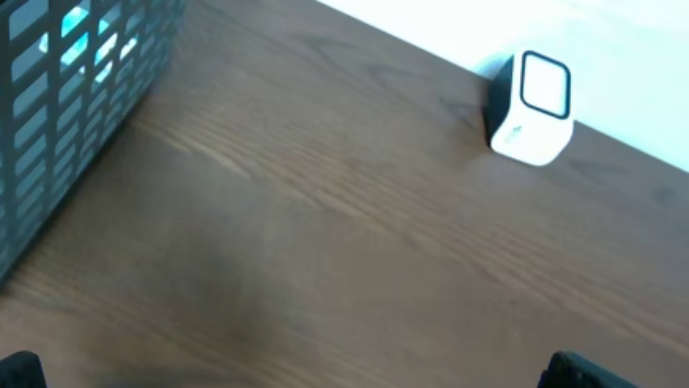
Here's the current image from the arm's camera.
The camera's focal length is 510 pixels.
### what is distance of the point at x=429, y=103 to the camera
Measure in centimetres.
approximately 66.9 centimetres

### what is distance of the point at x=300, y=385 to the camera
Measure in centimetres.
approximately 38.9 centimetres

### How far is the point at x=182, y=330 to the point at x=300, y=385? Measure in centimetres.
approximately 10.0 centimetres

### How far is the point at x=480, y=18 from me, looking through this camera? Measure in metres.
approximately 0.697 metres

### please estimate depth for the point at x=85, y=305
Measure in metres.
approximately 0.356 metres

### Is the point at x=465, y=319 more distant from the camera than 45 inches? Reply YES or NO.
NO

